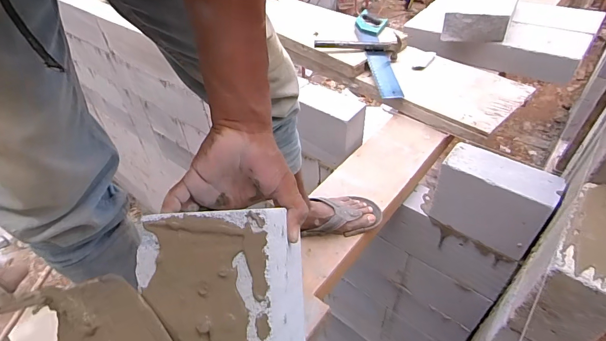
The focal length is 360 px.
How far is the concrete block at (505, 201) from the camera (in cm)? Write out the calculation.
Endpoints: (441, 163), (554, 209)
Actual size: about 29.3 cm
Size in pixels = sqrt((554 - 441)^2 + (209 - 163)^2) = 122 px
Depth = focal length * actual size / size in pixels = 360 * 29.3 / 122 = 86.5 cm
